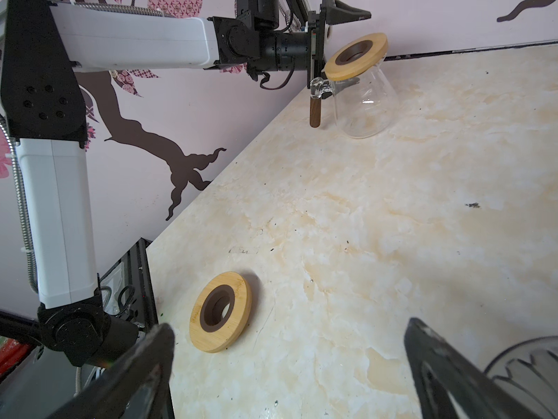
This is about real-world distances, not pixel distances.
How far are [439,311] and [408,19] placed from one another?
559 mm

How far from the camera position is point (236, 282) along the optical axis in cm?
34.4

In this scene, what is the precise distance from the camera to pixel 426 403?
0.082 meters

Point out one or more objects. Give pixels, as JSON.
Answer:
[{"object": "glass carafe", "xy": [361, 101]}]

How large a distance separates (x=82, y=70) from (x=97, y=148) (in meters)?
0.328

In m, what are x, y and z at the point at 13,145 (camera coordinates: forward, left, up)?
(0.245, 0.269, 0.061)

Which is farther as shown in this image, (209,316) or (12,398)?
(12,398)

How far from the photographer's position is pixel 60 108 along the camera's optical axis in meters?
0.249

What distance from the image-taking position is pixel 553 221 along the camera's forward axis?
21.1 centimetres

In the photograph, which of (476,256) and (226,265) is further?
(226,265)

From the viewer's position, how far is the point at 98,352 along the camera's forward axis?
328mm

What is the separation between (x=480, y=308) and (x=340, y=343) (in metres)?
0.133

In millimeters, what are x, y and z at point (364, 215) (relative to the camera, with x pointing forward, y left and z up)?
(325, -121, -7)

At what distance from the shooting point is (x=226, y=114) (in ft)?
2.195

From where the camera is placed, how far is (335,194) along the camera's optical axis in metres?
0.378

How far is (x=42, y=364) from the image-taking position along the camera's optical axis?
1.751 ft

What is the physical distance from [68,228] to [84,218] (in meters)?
0.018
